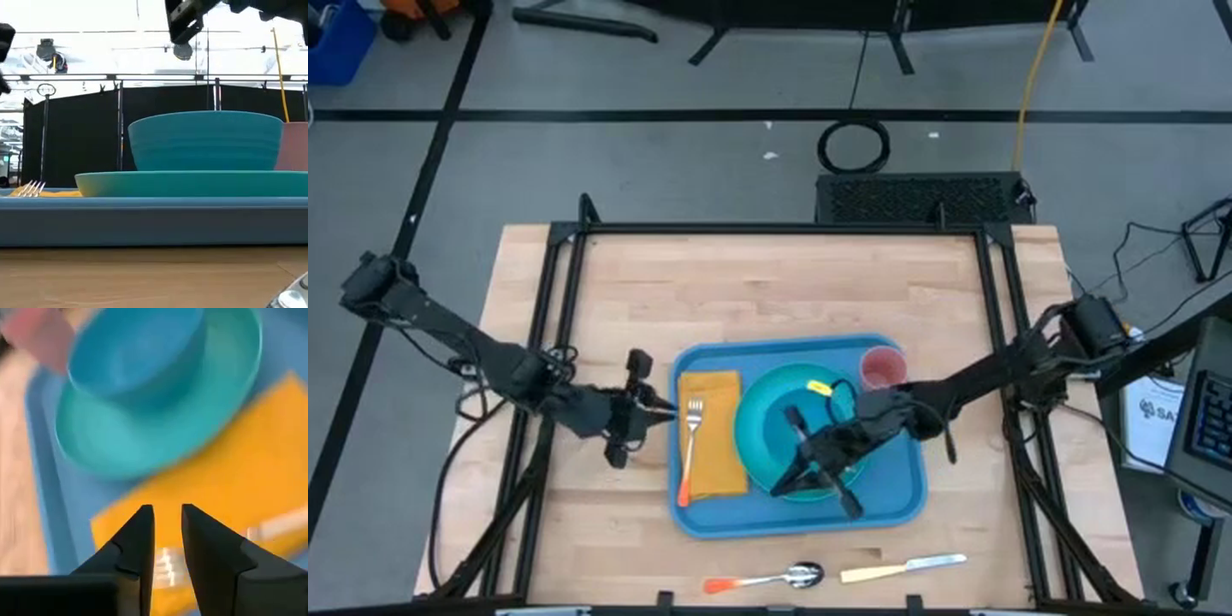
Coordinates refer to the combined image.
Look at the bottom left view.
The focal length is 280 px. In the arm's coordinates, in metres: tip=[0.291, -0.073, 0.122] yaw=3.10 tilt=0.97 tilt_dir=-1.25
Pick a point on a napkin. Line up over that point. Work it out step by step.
Napkin: at (248, 479)
Going straight down, the gripper lands at: (231, 566)
Offset right in the picture ≈ 0.025 m
Offset up in the picture ≈ 0.065 m
Picture right, in the arm's axes = (cos(yaw), sin(yaw)) = (cos(3.10), sin(3.10)) = (-0.999, 0.042)
Picture up, in the arm's axes = (-sin(yaw), cos(yaw)) = (-0.042, -0.999)
Move = offset right · picture right + offset up · picture up = 0.025 · (-0.999, 0.042) + 0.065 · (-0.042, -0.999) = (-0.028, -0.064) m
New position = tip + move = (0.291, -0.073) + (-0.028, -0.064) = (0.263, -0.137) m
Distance to move = √((-0.028)² + (-0.064)²) = 0.070 m
Lined up before the move (within 0.02 m)? 0.070 ≥ 0.02, so no
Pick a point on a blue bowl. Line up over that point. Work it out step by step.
Blue bowl: at (136, 351)
Going straight down, the gripper lands at: (231, 566)
Offset right in the picture ≈ -0.060 m
Offset up in the picture ≈ 0.241 m
Picture right, in the arm's axes = (cos(yaw), sin(yaw)) = (cos(3.10), sin(3.10)) = (-0.999, 0.042)
Picture up, in the arm's axes = (-sin(yaw), cos(yaw)) = (-0.042, -0.999)
Move = offset right · picture right + offset up · picture up = -0.060 · (-0.999, 0.042) + 0.241 · (-0.042, -0.999) = (0.050, -0.243) m
New position = tip + move = (0.291, -0.073) + (0.050, -0.243) = (0.341, -0.316) m
Distance to move = √(0.050² + (-0.243)²) = 0.248 m
Lined up before the move (within 0.02 m)? 0.248 ≥ 0.02, so no
